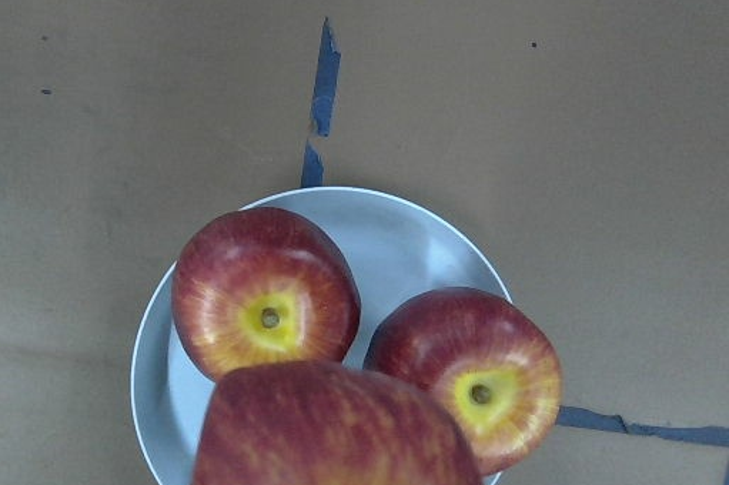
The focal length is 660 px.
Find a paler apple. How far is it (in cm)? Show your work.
Pixel: (264, 291)
Edges: (172, 303), (351, 275)
Size in the image = √((351 − 172)² + (303 − 275)²) = 181 px
Actual size ≈ 7.0 cm
Depth = focal length × actual size / size in the image = 660 × 7.0 / 181 = 25.5 cm
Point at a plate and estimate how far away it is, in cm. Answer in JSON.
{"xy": [404, 253], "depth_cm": 31.0}
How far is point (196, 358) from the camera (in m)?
0.257
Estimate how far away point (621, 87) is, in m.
0.309
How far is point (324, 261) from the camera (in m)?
0.249
